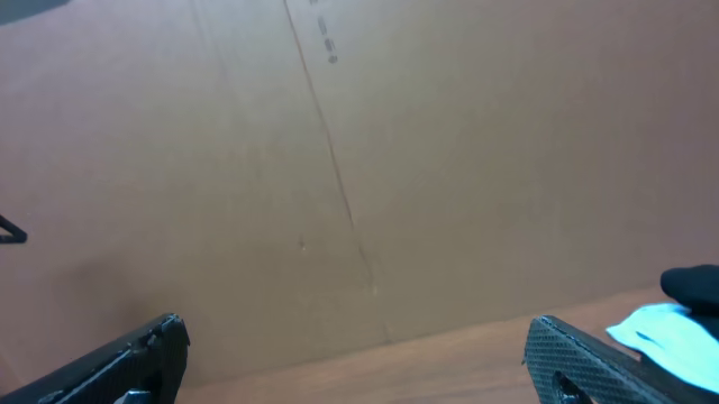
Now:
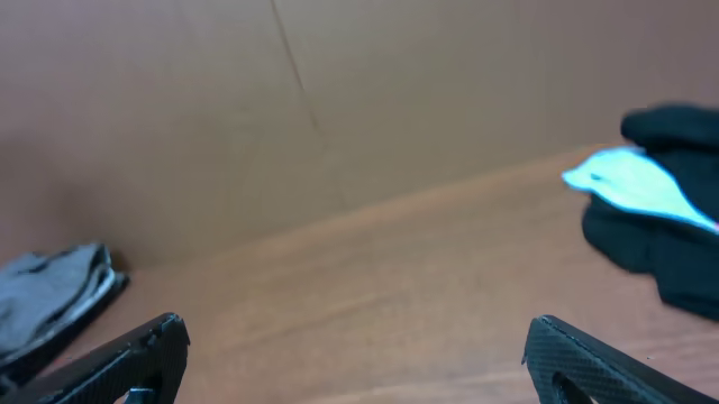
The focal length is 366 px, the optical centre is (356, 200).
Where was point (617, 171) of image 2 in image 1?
[664, 331]
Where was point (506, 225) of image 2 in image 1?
hidden
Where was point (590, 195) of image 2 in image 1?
[638, 356]
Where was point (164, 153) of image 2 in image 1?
[225, 280]
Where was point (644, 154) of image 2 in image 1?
[689, 314]
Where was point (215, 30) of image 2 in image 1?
[284, 182]
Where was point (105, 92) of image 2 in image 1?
[184, 227]
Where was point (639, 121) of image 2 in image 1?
[678, 283]
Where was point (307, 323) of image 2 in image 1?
out of view
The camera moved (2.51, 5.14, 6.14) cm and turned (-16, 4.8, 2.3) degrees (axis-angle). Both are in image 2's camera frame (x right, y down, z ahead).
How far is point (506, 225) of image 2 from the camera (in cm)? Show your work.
Match in image 1: hidden, so can't triangulate
Depth ≈ 45.7 cm
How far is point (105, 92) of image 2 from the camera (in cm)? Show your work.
Match in image 1: (184, 227)
Lens distortion: small
Corrected for the turn = (184, 227) rotated by (16, -4.8, -2.3) degrees = (141, 131)
Shift in y = 131 − 92 = 39 px
Pixels from centre = 131 − 200 = -69 px
Depth = (focal length × move down − pixels from centre × move ahead) / shift = (366 × 5.14 − (-69) × 6.14) / 39 = (1881.24 − (-423.66)) / 39 = 2304.9 / 39 = 59.1 cm
